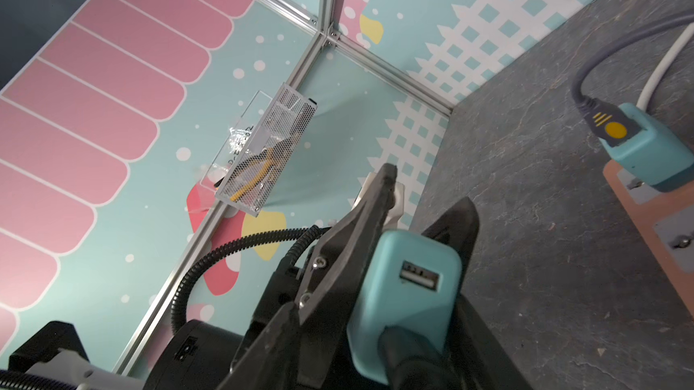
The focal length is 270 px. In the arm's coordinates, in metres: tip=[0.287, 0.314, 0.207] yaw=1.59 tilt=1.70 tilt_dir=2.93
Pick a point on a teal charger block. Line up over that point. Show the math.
Teal charger block: pixel (655, 156)
Going straight down, the gripper lands at: (370, 323)
Offset right in the picture ≈ 0.121 m
Offset up in the picture ≈ 0.081 m
Picture right, in the arm's axes = (cos(yaw), sin(yaw)) = (cos(1.59), sin(1.59)) = (-0.019, 1.000)
Picture up, in the arm's axes = (-sin(yaw), cos(yaw)) = (-1.000, -0.019)
Move = offset right × picture right + offset up × picture up = 0.121 × (-0.019, 1.000) + 0.081 × (-1.000, -0.019) = (-0.083, 0.119) m
New position = tip + move = (0.287, 0.314) + (-0.083, 0.119) = (0.204, 0.433) m
Length of the move = √((-0.083)² + 0.119²) = 0.145 m
Lined up already (within 0.02 m)? 0.145 ≥ 0.02, so no
